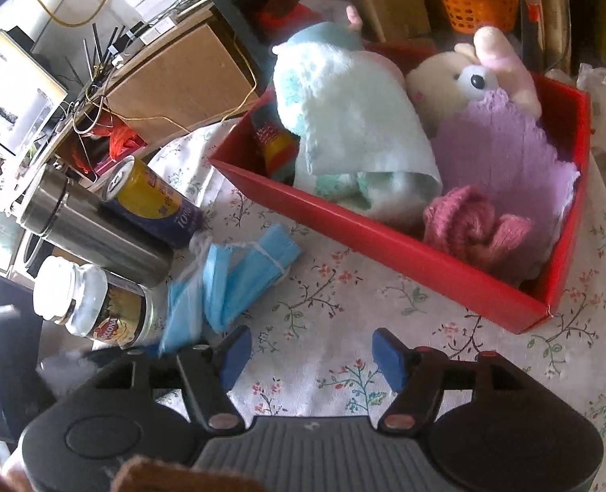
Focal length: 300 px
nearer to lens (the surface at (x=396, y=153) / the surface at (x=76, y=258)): The surface at (x=396, y=153).
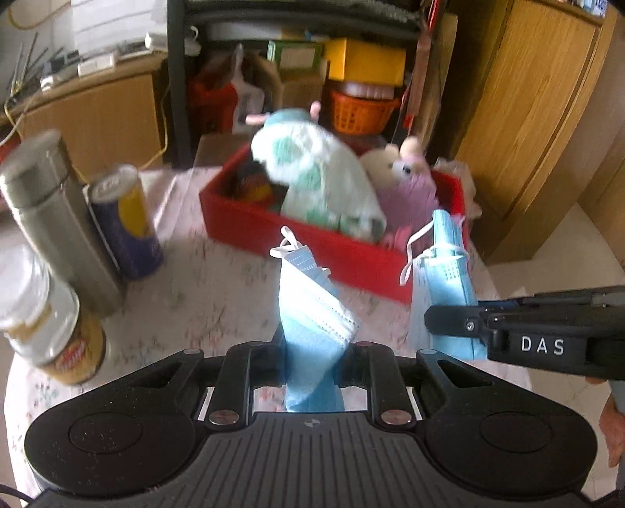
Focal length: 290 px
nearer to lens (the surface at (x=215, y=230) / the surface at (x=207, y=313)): The surface at (x=207, y=313).
